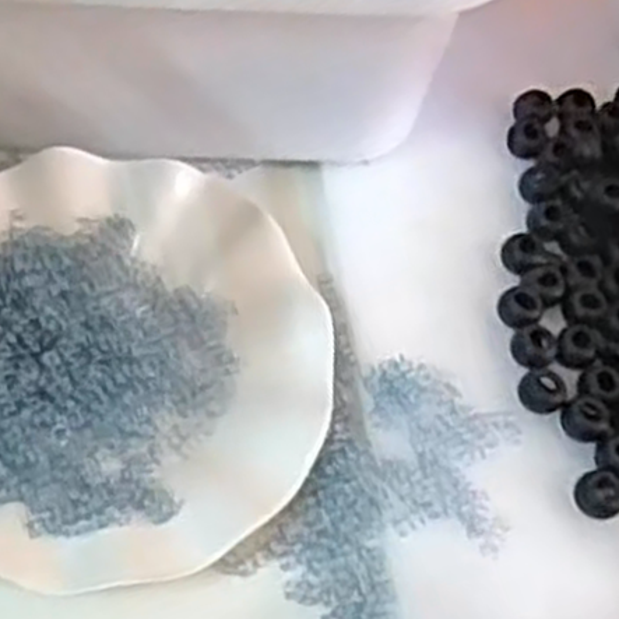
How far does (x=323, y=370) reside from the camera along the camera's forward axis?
42.5 cm

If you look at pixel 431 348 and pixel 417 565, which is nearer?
pixel 417 565

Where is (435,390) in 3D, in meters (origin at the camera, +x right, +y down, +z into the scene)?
(0.048, 0.031, 0.441)

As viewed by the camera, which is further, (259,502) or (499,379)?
(499,379)

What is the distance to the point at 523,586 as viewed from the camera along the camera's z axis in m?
0.406

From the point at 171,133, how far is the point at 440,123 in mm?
133

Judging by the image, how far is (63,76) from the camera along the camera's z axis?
441 mm

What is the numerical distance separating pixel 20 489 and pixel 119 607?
0.054 m

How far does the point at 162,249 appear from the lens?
46.2cm

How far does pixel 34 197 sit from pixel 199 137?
7.4 cm

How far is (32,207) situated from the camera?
1.484 ft

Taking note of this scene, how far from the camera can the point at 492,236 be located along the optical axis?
1.615 feet

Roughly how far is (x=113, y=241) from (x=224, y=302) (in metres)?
0.054

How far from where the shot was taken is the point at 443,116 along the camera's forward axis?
1.727 ft

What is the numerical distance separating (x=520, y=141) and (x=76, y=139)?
0.659 feet

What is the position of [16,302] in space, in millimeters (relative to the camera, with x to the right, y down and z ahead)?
(-111, -3, 413)

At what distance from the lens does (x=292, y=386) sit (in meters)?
0.425

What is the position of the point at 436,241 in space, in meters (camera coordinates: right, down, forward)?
(0.054, -0.030, 0.490)

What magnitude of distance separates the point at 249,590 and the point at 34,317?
128 millimetres

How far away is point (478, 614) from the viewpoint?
401 millimetres
